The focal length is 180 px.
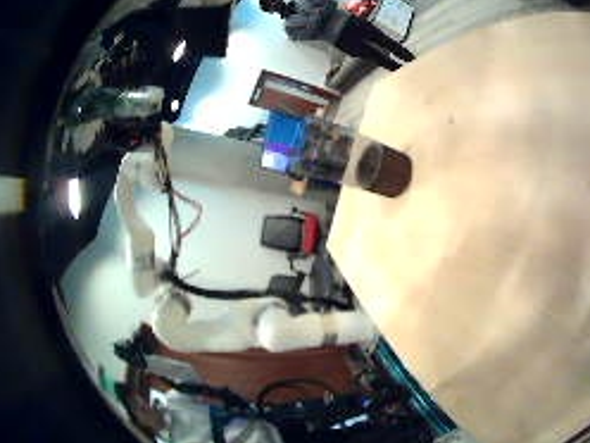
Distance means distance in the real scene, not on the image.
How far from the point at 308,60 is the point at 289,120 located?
294.7 cm

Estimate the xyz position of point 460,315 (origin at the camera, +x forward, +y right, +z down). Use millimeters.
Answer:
(173, 229, 155)

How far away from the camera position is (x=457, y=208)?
203 millimetres

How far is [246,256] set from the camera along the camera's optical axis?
7.515 ft

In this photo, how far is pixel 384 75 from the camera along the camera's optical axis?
1.719m

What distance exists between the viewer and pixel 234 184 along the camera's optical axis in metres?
2.535

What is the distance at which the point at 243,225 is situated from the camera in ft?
8.008

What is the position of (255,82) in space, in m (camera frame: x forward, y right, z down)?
(3.308, -1.083, -2.890)

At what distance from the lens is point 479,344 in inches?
5.06

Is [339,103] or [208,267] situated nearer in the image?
[208,267]

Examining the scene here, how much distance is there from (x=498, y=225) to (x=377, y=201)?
0.328 metres

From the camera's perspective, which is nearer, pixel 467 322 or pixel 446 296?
pixel 467 322

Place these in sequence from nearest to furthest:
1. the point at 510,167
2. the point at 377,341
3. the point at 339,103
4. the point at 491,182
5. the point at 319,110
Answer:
the point at 510,167 → the point at 491,182 → the point at 377,341 → the point at 319,110 → the point at 339,103

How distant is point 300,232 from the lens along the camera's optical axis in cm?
243.9

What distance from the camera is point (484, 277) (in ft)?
0.478

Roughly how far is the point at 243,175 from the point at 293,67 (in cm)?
284.3

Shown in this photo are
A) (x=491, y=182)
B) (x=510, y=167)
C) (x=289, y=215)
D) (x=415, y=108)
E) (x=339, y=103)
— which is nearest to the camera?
(x=510, y=167)

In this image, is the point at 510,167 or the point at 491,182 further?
the point at 491,182

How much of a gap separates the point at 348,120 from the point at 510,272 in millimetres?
3266

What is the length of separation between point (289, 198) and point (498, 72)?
8.765ft

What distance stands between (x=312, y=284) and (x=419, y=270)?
1501mm

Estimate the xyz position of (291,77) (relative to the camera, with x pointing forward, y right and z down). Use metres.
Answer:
(3.279, -0.324, -3.077)

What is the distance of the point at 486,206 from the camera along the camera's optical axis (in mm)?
152
